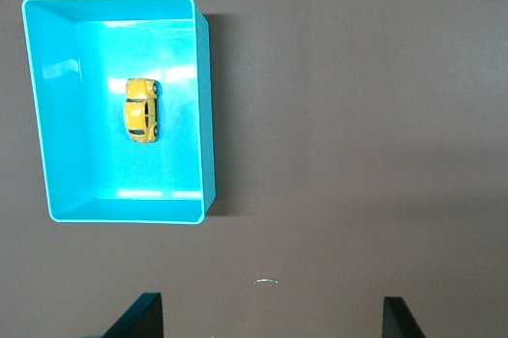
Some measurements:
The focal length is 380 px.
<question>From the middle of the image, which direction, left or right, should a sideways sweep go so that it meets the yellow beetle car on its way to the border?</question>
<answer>left</answer>
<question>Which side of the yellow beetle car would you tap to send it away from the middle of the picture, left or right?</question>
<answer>right</answer>
